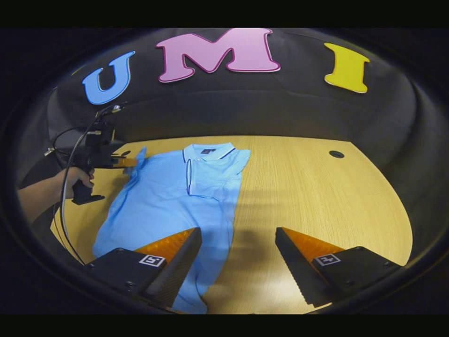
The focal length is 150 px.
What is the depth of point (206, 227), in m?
0.268
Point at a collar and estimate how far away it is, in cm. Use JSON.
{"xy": [196, 151], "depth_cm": 50.5}
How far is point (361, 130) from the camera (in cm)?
50.6
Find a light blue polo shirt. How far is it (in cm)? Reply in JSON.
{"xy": [177, 197], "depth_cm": 33.7}
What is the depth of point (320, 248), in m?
0.086
